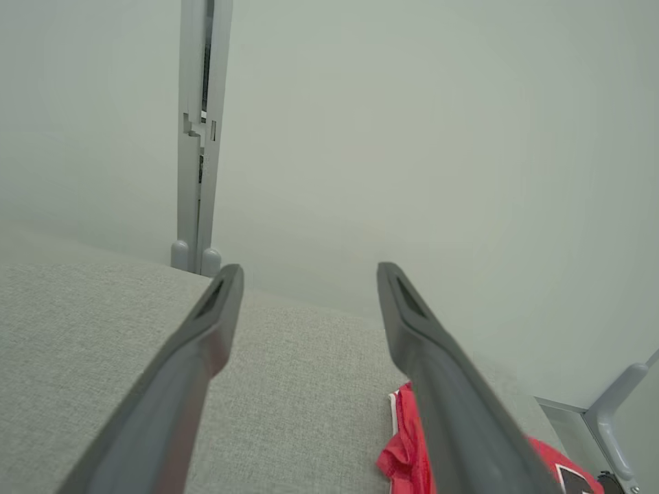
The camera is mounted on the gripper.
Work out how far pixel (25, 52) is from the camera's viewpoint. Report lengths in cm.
55.1 cm
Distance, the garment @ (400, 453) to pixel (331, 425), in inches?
2.3 in
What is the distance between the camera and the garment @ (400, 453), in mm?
249 mm
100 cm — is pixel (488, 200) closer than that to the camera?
Yes
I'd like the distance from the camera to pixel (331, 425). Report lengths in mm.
280 mm
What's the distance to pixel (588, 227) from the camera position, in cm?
62.3 cm
